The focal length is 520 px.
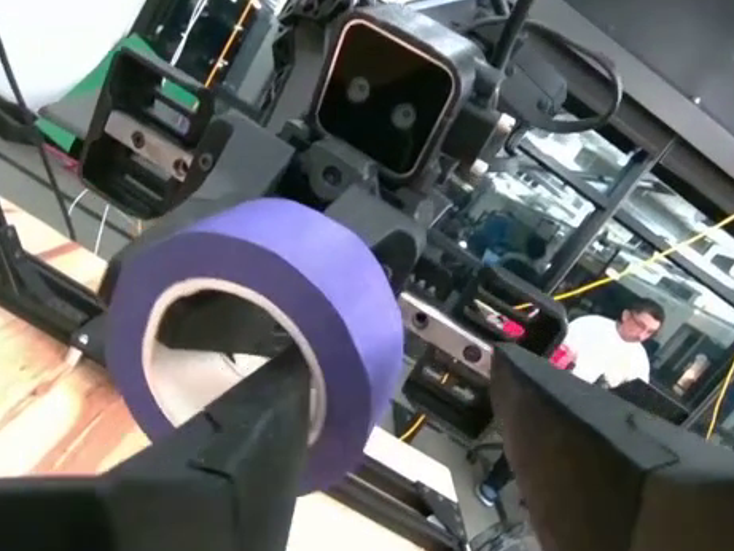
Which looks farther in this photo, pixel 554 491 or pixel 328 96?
pixel 328 96

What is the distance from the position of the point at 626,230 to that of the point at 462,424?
3272 mm

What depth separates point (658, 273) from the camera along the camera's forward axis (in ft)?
10.15

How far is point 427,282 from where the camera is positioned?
18.4 centimetres

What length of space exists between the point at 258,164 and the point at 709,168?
11.036ft

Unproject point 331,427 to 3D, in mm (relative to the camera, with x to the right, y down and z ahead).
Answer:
(-7, 30, 102)

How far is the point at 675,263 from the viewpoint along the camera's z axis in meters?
3.07

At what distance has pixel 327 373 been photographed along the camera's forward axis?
9.7 cm

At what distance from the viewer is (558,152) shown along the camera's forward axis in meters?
3.08

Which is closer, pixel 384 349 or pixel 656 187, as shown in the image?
pixel 384 349

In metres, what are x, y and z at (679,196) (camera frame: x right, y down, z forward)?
(1.799, -0.455, 2.976)

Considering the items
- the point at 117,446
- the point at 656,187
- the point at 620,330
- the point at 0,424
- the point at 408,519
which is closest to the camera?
the point at 0,424

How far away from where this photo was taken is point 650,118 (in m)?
2.83

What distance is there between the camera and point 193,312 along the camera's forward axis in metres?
0.11

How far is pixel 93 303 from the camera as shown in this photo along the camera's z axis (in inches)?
20.34

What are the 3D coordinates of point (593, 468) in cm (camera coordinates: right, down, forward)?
(3.0, 2.6, 6.9)

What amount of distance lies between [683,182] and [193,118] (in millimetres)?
3310

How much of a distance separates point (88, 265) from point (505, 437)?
24.69 inches

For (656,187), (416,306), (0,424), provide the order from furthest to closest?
1. (656,187)
2. (0,424)
3. (416,306)

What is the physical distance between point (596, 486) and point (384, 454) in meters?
0.60

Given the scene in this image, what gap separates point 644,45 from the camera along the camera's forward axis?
104.22 inches

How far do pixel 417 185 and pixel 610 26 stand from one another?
9.879 ft
